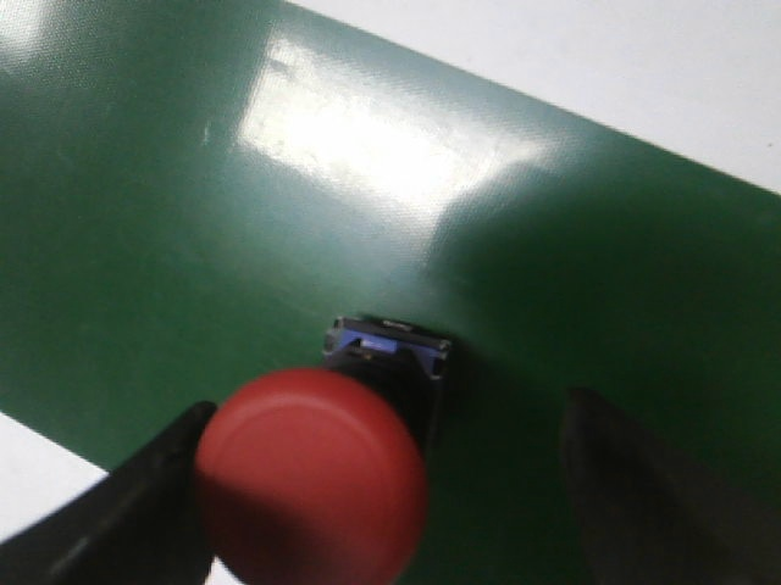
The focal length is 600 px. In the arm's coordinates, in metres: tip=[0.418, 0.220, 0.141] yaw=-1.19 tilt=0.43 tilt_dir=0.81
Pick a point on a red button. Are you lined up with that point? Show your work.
Red button: at (310, 474)
Where the gripper would land: (402, 443)
Gap right in the image ≈ -0.007 m
Gap up in the image ≈ 0.005 m, after correcting for the viewing angle (in raw pixels, the point is below the landing spot)
Image right, in the arm's axes = (cos(yaw), sin(yaw)) = (cos(-1.19), sin(-1.19)) = (0.372, -0.928)
Image up, in the arm's axes = (-sin(yaw), cos(yaw)) = (0.928, 0.372)
Move = gap right * image right + gap up * image up = -0.007 * (0.372, -0.928) + 0.005 * (0.928, 0.372) = (0.002, 0.008) m
Target = tip + move = (0.418, 0.220) + (0.002, 0.008) = (0.420, 0.228) m
Length of the move = sqrt(0.002^2 + 0.008^2) = 0.008 m
Lined up (within 0.02 m)? 0.008 < 0.02, so yes
